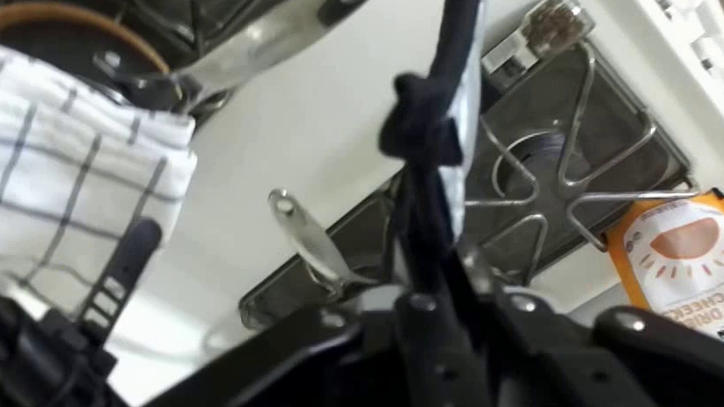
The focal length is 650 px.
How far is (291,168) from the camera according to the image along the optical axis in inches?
22.78

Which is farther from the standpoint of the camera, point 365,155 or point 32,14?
point 365,155

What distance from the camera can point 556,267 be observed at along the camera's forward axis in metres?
0.697

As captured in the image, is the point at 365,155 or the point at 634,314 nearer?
the point at 634,314

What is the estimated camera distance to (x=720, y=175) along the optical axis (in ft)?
2.117

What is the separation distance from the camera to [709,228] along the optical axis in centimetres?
61.4

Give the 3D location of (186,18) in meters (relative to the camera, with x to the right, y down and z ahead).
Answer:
(-0.132, -0.140, 0.478)

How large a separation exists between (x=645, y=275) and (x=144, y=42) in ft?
1.597

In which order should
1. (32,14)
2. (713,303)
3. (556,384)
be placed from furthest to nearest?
(713,303)
(32,14)
(556,384)

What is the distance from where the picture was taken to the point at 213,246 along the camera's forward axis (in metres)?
0.624

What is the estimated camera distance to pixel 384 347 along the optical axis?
123 mm

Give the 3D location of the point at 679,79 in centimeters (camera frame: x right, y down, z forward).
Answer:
(26.8, -10.5, 57.0)

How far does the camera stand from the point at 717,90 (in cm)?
58.7

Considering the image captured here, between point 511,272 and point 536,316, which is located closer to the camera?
point 536,316

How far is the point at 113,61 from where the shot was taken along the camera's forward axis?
17.38 inches

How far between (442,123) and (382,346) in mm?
54

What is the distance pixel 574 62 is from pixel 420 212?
0.418 metres

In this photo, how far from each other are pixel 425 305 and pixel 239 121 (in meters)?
0.441

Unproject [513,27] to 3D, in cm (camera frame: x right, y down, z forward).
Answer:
(11.8, -13.9, 52.1)

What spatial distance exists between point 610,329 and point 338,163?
46.9cm

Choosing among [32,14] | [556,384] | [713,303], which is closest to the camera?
[556,384]

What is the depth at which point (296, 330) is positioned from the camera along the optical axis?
0.377ft

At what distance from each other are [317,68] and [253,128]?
7.7 cm
